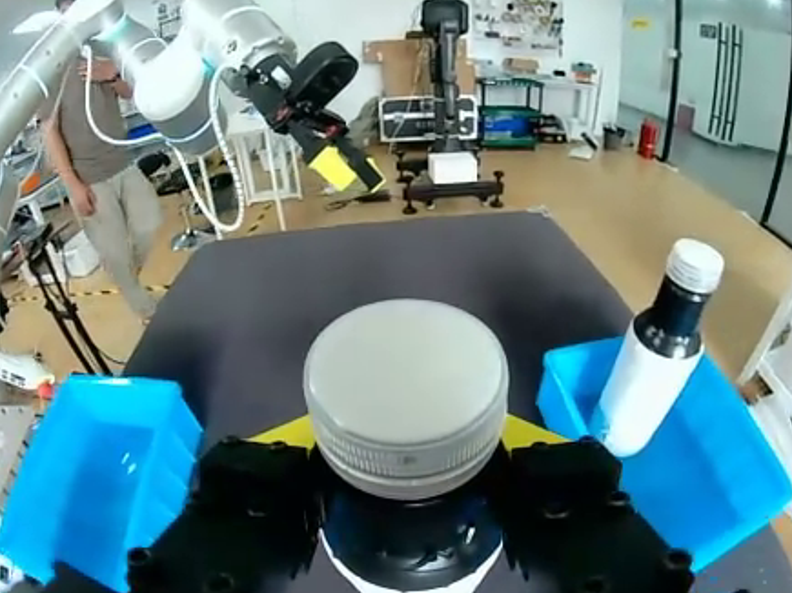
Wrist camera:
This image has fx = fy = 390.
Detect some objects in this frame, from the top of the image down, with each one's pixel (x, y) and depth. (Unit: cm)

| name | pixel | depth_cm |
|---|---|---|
| cardboard box | [405, 62] | 340.2 |
| white stool | [253, 144] | 281.9 |
| red fire extinguisher | [647, 146] | 358.2 |
| blue plastic bin | [709, 479] | 25.0 |

